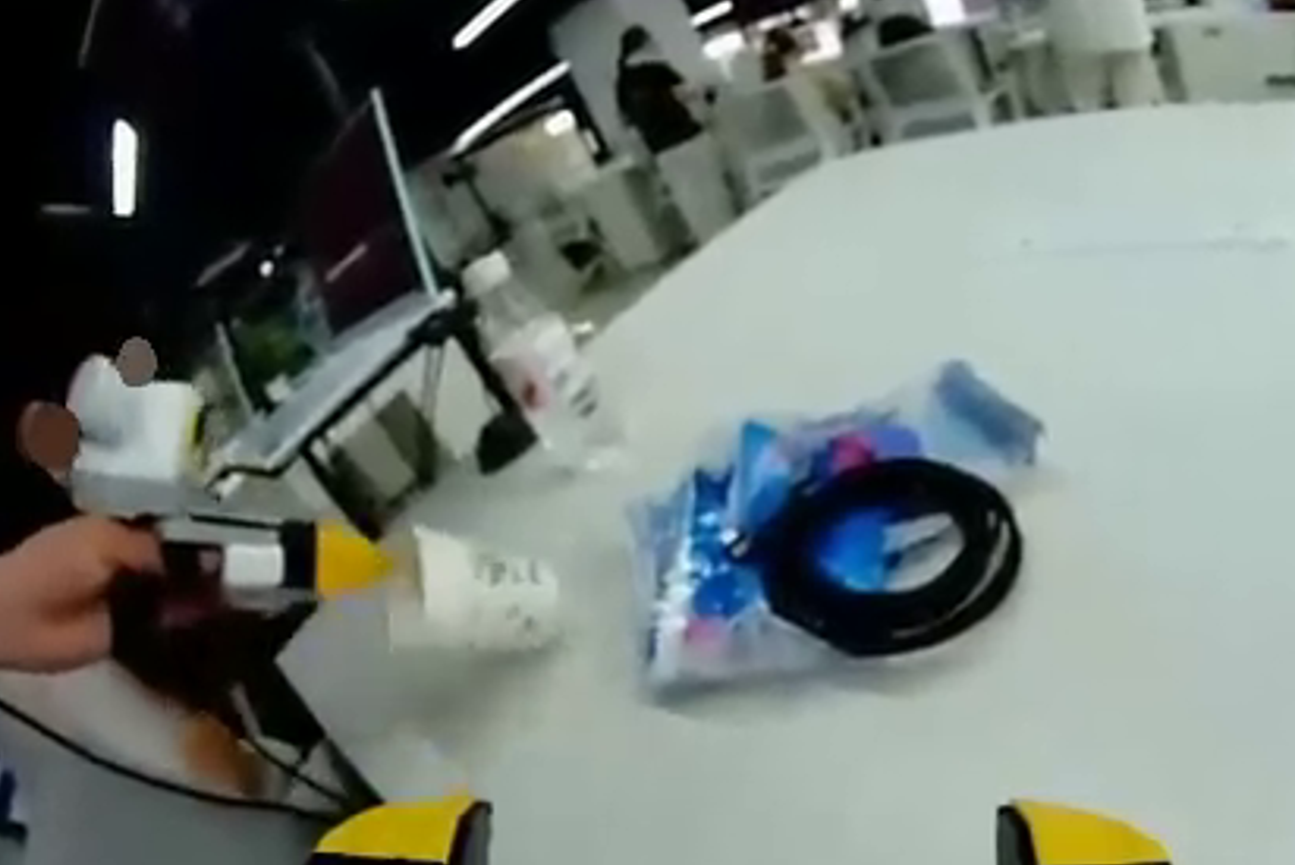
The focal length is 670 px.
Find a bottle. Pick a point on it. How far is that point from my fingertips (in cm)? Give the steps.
Where the fingertips would meet: pixel (780, 765), depth ≈ 12.8 cm
Bottle: pixel (529, 344), depth ≈ 44.1 cm
Ahead = object depth − fingertip depth = 44.1 − 12.8 = 31.3 cm
Right of the fingertips ≈ -14.7 cm
Down from the fingertips ≈ -15.8 cm
Total distance = √(ahead² + right² + down²) = √(31.3² + (-14.7)² + (-15.8)²) = 38.0 cm
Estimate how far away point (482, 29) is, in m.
3.67
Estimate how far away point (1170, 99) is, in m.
2.05
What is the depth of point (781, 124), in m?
2.70
